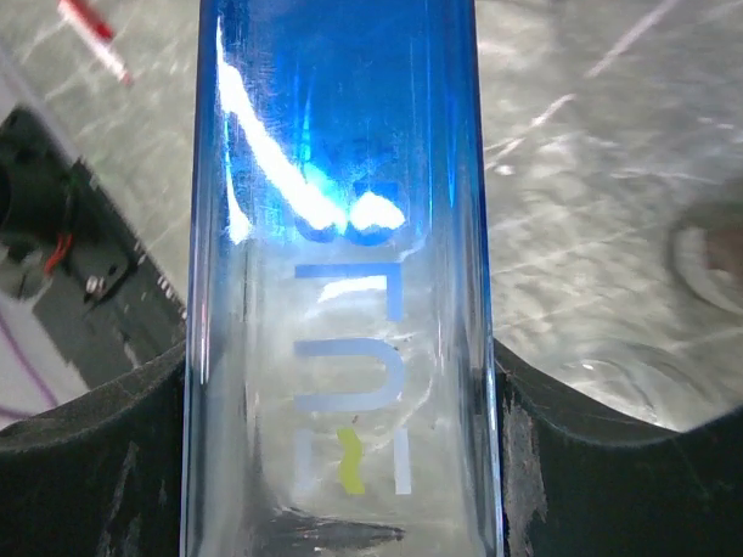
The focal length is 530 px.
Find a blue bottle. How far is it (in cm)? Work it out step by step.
Position in the image: (341, 420)
Endpoints: (191, 268), (487, 268)
Size in the image = 487 - 191 = 296 px
True size ~ 6.1 cm
Distance = focal length * true size / size in the image = 530 * 6.1 / 296 = 10.9 cm
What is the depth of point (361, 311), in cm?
10.6
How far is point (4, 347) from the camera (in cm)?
48.6
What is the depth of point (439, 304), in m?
0.107
